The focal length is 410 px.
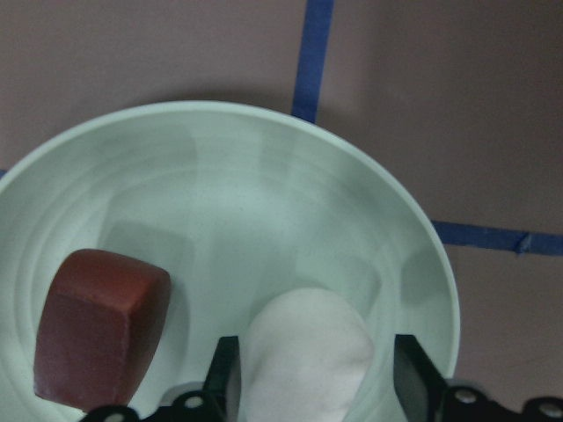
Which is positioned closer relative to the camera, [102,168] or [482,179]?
[102,168]

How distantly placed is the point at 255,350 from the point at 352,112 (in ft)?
0.333

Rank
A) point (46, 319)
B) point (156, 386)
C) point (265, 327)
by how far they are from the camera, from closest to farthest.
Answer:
point (46, 319), point (265, 327), point (156, 386)

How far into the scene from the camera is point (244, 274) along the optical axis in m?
0.175

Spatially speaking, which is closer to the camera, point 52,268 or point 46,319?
point 46,319

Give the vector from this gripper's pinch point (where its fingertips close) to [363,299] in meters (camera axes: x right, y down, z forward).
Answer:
(0.022, -0.020, 0.018)

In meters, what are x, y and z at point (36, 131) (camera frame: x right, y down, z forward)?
(-0.096, -0.031, 0.157)

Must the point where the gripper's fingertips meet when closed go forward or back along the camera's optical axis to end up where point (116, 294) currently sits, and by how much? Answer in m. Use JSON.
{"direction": "back", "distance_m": 0.026}

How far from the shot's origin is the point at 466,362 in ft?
0.658

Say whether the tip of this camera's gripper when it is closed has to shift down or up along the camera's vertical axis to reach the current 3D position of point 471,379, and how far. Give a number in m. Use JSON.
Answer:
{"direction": "down", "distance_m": 0.026}

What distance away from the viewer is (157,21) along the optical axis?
5.80 inches

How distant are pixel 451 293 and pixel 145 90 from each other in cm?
14.0

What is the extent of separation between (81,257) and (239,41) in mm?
96

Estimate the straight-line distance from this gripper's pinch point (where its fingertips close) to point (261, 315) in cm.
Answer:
2.9

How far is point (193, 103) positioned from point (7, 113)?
0.261 ft

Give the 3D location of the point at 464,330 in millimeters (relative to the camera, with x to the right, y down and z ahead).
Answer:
(86, 56, 195)

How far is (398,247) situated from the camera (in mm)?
160

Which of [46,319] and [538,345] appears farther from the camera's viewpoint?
[538,345]

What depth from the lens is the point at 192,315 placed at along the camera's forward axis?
0.180m

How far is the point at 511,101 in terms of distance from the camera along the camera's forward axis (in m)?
0.162

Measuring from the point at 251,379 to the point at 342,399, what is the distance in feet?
0.115

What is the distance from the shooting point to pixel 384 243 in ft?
0.533

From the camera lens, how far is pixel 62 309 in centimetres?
13.2

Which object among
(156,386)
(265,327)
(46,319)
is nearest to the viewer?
(46,319)

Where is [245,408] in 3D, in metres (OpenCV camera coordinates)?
(-0.015, 0.075, 0.157)

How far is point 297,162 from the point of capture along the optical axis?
0.151m
